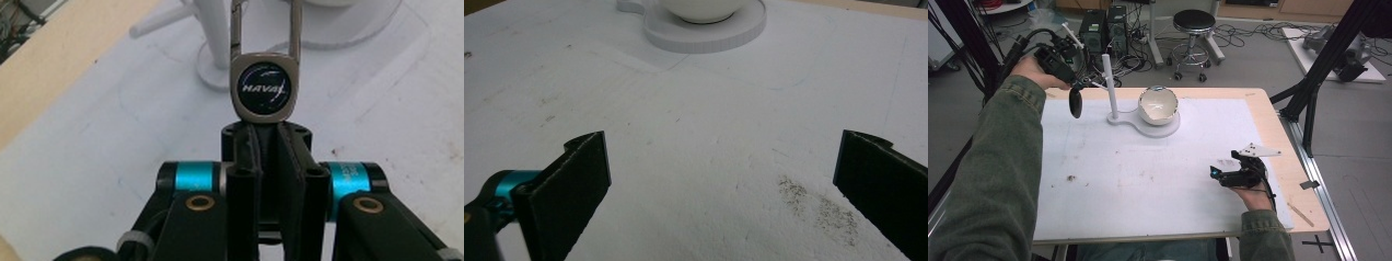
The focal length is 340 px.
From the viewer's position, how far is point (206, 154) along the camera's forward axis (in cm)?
34.2

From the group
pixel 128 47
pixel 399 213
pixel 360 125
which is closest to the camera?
pixel 399 213

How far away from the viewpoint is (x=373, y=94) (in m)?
0.342

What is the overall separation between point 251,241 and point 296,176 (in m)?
0.020

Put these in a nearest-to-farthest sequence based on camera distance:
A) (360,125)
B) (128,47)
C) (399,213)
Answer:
(399,213) → (360,125) → (128,47)

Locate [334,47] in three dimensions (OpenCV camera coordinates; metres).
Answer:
(0.104, -0.085, 0.346)

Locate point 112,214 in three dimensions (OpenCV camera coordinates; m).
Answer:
(-0.120, 0.085, 0.337)

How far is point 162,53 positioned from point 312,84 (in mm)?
161

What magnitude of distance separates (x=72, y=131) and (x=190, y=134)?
12.6 cm

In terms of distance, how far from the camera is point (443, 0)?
354 mm

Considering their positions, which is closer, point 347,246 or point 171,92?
point 347,246

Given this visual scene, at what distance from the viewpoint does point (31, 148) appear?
0.353 m

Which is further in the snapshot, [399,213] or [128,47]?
[128,47]

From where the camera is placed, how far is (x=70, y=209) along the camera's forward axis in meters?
0.341

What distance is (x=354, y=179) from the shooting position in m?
0.085

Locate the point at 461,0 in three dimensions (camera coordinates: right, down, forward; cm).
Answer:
(24.0, -13.6, 35.3)

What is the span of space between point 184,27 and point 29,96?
7.56 inches

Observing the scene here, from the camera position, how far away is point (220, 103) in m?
0.350

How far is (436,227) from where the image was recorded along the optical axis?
1.045 feet

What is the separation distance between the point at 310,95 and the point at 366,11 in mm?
102

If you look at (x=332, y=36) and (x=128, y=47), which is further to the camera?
(x=128, y=47)

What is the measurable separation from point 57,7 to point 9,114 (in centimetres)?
88.6

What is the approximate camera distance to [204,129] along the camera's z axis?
34.6 cm
